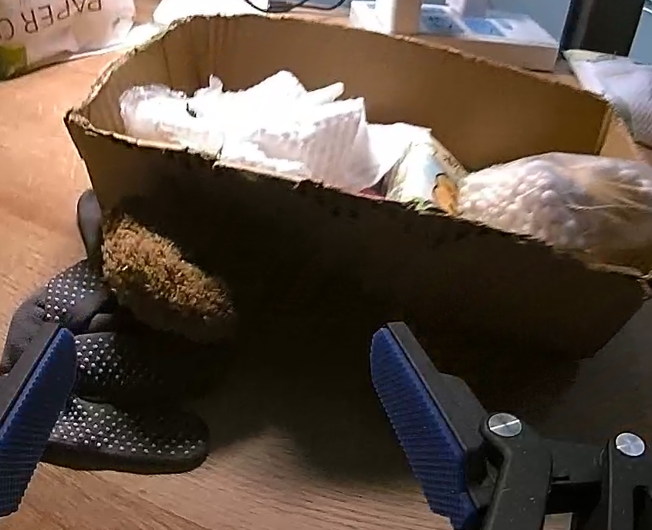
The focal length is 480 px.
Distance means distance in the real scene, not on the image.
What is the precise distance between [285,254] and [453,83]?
0.465ft

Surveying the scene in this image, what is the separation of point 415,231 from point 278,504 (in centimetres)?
10.7

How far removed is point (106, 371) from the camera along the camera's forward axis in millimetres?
162

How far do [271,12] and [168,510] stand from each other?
1.311 feet

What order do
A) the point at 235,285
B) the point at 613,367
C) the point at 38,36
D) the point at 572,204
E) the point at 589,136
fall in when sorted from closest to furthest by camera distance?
the point at 572,204, the point at 235,285, the point at 613,367, the point at 589,136, the point at 38,36

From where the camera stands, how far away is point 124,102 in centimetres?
19.9

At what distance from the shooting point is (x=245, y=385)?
184 millimetres

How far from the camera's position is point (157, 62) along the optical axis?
9.06 inches

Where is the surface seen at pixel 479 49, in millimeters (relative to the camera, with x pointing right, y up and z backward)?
(137, 172, -356)

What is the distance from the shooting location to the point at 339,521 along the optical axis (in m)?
0.155

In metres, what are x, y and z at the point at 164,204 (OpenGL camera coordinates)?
(-0.063, 0.023, -0.177)

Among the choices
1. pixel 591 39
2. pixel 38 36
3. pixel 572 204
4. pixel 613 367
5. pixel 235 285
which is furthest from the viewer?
pixel 591 39

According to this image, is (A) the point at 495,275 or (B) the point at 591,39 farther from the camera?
(B) the point at 591,39

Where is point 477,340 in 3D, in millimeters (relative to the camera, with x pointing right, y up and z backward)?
(69, -35, -206)

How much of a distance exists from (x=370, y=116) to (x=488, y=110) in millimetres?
70

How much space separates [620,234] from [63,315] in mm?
215

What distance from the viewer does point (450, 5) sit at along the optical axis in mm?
387

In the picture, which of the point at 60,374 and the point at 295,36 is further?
the point at 295,36

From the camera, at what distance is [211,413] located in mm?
175

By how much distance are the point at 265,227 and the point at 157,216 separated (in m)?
0.042

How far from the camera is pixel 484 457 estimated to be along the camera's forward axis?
7.8 centimetres

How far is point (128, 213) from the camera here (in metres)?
0.170

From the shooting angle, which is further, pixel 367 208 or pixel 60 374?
pixel 367 208
